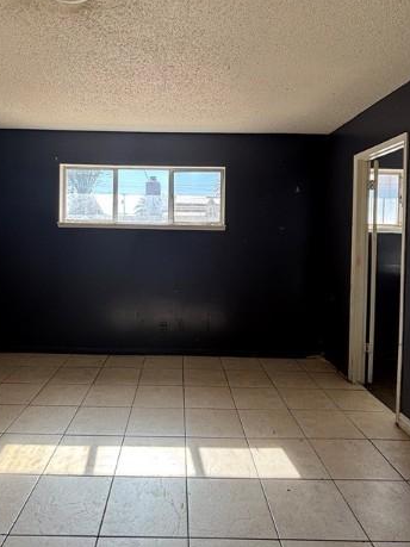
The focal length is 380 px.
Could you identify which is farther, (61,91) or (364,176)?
(364,176)

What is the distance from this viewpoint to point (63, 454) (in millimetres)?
2320

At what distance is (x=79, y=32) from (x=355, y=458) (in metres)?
2.90

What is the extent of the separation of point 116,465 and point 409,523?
147 cm

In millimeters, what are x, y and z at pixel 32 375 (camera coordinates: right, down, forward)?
(-1620, 930, 3533)

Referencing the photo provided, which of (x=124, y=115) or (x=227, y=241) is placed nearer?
(x=124, y=115)

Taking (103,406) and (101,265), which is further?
(101,265)

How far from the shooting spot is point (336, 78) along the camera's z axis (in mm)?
2570

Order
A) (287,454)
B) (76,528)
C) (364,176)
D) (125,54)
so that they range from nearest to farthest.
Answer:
1. (76,528)
2. (125,54)
3. (287,454)
4. (364,176)

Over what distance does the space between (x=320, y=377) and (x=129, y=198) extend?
2644 millimetres

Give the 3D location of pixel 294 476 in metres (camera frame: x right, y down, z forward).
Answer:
(0.48, 1.09, 2.28)

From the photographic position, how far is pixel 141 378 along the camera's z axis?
359 centimetres

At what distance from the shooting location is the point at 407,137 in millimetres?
2707

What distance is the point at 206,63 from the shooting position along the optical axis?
2272 mm

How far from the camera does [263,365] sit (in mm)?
4124

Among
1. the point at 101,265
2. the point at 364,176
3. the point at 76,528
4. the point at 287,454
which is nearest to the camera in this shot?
the point at 76,528

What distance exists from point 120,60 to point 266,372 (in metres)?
3.05

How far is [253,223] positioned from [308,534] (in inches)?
114

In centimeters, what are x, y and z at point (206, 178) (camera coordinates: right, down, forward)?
(0, -108, 416)

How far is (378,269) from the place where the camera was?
13.8ft

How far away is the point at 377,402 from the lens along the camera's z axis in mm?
3366

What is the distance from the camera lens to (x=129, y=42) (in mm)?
1957

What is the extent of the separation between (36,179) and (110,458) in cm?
298
